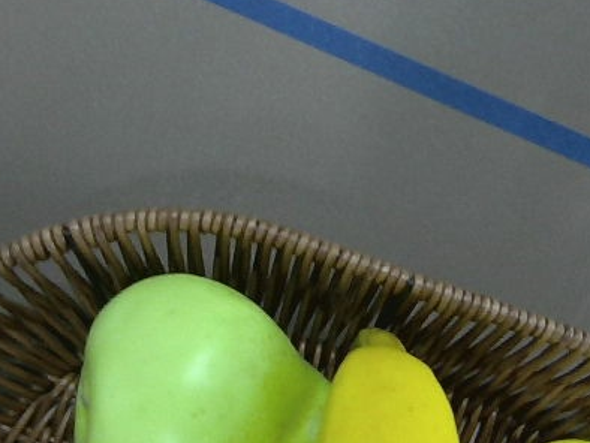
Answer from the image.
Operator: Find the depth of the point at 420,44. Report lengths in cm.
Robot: 25.3 cm.
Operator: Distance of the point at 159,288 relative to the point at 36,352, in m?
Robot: 0.061 m.
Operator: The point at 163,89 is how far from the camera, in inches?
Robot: 9.8 in.
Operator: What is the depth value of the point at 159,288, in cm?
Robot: 19.4 cm.
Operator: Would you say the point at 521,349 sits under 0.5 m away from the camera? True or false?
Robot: True.
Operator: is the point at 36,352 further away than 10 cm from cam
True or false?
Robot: True.
